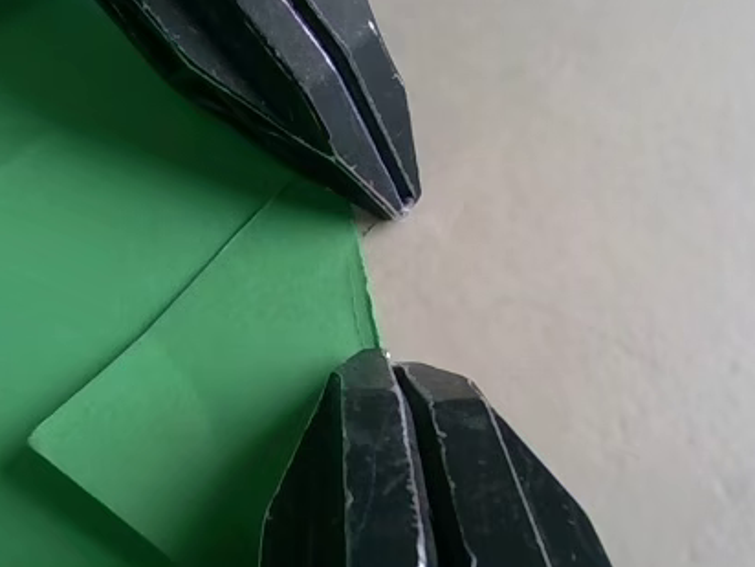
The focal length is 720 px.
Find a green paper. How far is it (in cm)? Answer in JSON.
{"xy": [182, 435], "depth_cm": 9.3}
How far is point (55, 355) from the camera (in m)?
0.097
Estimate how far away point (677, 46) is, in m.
0.145
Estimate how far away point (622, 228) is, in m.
0.121
